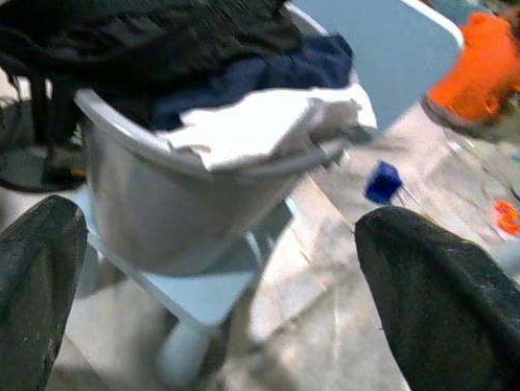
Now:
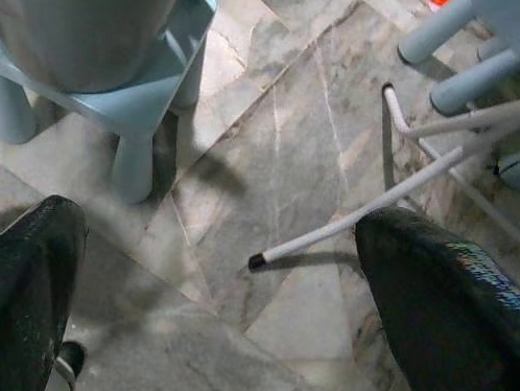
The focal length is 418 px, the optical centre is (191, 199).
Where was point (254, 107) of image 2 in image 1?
[314, 304]
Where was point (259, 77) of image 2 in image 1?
[321, 274]
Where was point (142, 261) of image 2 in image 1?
out of view
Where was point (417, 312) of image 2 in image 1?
on the gripper
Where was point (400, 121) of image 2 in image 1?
hidden
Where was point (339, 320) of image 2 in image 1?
out of view
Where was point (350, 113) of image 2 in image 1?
hidden
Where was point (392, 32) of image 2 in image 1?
hidden
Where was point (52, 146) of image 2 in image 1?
[107, 307]
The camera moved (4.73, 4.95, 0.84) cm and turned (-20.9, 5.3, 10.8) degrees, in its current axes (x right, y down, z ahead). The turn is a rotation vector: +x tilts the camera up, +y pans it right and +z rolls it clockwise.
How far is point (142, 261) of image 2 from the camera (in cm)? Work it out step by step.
In image 1: out of view, so can't triangulate
Depth ~ 80.0 cm
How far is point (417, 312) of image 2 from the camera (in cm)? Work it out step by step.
In image 1: it moves with the camera, so can't triangulate
Depth ~ 7.6 cm
